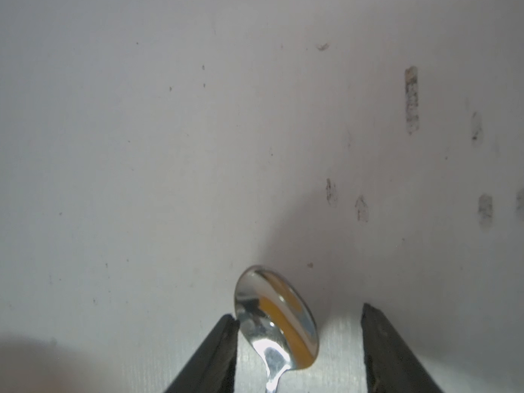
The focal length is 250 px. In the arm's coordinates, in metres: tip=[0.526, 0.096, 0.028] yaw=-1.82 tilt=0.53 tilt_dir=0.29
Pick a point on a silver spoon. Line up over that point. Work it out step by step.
Silver spoon: pixel (275, 309)
Going straight down, the gripper lands at: (292, 318)
Error right in the picture ≈ -0.007 m
Error up in the picture ≈ 0.002 m
Picture right, in the arm's axes = (cos(yaw), sin(yaw)) = (cos(-1.82), sin(-1.82)) = (-0.247, -0.969)
Picture up, in the arm's axes = (-sin(yaw), cos(yaw)) = (0.969, -0.247)
Move = error right × picture right + error up × picture up = -0.007 × (-0.247, -0.969) + 0.002 × (0.969, -0.247) = (0.004, 0.006) m
New position = tip + move = (0.526, 0.096) + (0.004, 0.006) = (0.530, 0.102) m
Length of the move = √(0.004² + 0.006²) = 0.007 m
Lined up before the move (within 0.02 m)? 0.007 < 0.02, so yes
